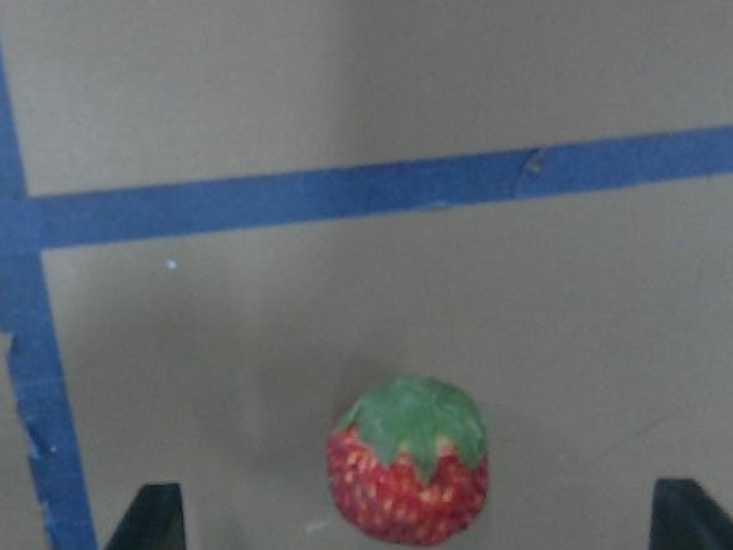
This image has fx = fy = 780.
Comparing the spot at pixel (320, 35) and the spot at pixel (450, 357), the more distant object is the spot at pixel (450, 357).
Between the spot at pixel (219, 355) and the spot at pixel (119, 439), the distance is three centimetres.
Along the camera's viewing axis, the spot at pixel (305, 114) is fourteen centimetres out.
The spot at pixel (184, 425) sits sixteen centimetres from the camera.
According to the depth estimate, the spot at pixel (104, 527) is sixteen centimetres from the camera.
